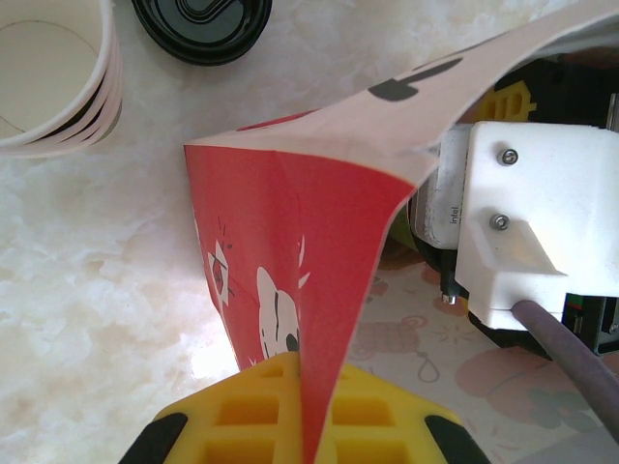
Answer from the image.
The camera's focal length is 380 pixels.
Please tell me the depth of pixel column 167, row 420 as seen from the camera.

6.3 cm from the camera.

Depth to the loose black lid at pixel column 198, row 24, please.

The depth is 25.9 cm.

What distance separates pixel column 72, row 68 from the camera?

I'd say 20.8 cm.

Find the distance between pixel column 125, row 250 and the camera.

Depth: 27.8 cm.

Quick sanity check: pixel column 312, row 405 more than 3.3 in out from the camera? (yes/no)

No.

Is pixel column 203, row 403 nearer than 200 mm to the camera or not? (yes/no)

Yes.

